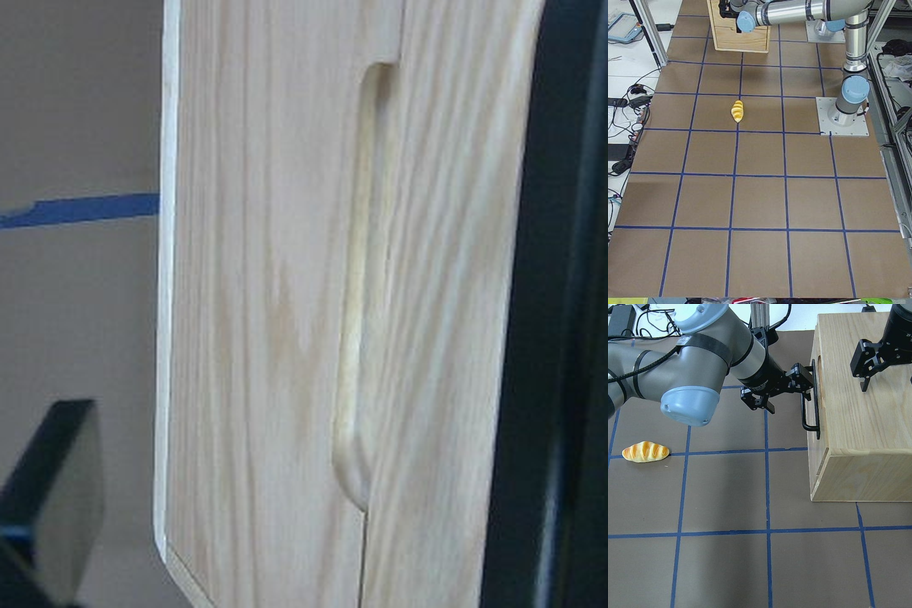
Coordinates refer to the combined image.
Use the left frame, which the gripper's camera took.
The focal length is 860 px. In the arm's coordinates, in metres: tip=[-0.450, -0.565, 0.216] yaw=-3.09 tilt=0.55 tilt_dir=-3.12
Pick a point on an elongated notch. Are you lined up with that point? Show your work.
Elongated notch: pixel (362, 290)
Where the gripper would land: (51, 212)
Error right in the picture ≈ 0.047 m
Error up in the picture ≈ 0.000 m
Picture right, in the arm's axes = (cos(yaw), sin(yaw)) = (cos(-3.09), sin(-3.09)) = (-0.999, -0.052)
Picture up, in the arm's axes = (-sin(yaw), cos(yaw)) = (0.052, -0.999)
Move = error right × picture right + error up × picture up = 0.047 × (-0.999, -0.052) + 0.000 × (0.052, -0.999) = (-0.047, -0.002) m
Target = tip + move = (-0.450, -0.565) + (-0.047, -0.002) = (-0.497, -0.567) m
Length of the move = √((-0.047)² + (-0.002)²) = 0.047 m
Lined up (within 0.02 m)? 0.047 ≥ 0.02, so no
